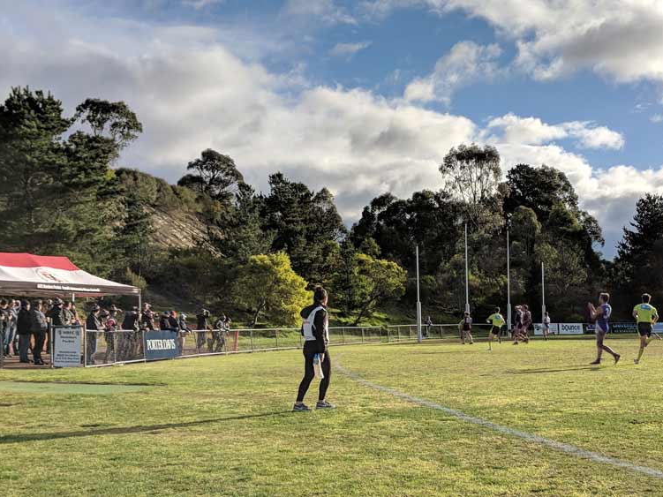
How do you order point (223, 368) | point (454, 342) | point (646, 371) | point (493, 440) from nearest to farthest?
point (493, 440)
point (646, 371)
point (223, 368)
point (454, 342)

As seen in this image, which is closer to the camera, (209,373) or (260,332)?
(209,373)

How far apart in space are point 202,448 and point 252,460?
1.00 m

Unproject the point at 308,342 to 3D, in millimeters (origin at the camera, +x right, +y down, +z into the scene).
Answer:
(-345, 1401, 11112)

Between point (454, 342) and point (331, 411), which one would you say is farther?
point (454, 342)

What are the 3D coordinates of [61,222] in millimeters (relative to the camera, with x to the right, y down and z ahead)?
(-16515, -1618, 44997)

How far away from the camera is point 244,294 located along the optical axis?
2268 inches

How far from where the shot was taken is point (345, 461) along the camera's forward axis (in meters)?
7.42

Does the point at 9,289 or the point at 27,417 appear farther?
the point at 9,289

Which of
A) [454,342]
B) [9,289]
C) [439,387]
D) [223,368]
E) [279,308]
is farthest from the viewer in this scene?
[279,308]

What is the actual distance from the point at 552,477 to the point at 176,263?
210 ft

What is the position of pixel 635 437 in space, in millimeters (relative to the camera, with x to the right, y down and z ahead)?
(3505, 2182, 8671)

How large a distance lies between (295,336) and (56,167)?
1987 cm

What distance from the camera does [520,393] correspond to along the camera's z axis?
13.6 meters

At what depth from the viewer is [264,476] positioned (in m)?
6.75

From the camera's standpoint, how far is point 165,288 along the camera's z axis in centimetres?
6807

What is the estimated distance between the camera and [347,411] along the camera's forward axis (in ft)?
36.6

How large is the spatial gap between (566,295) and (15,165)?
183 ft

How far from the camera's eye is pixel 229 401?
12.9 metres

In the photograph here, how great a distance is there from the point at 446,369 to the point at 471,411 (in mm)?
9012

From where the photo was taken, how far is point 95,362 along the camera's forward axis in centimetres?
2223

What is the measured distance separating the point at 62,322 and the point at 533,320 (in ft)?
208

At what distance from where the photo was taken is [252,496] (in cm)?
601
